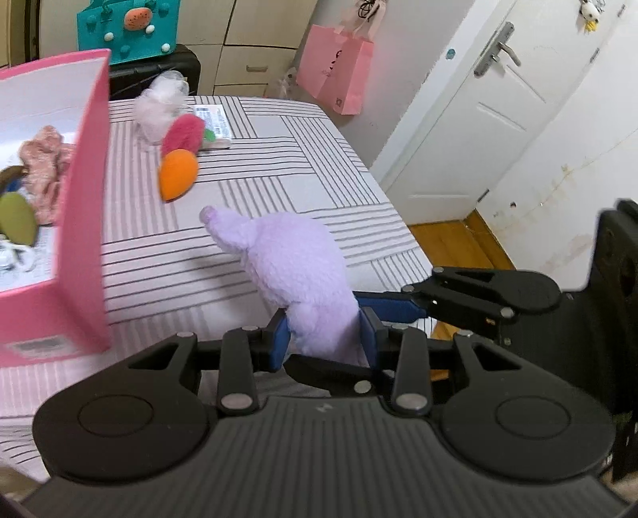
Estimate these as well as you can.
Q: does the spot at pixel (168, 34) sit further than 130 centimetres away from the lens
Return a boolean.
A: false
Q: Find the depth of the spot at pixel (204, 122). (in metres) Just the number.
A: 0.280
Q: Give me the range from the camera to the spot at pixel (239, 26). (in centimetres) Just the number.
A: 86.1
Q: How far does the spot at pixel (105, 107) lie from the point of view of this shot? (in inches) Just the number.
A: 9.3
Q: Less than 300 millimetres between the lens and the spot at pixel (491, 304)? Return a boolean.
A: true
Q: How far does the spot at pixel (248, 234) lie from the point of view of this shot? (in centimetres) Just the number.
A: 15.2
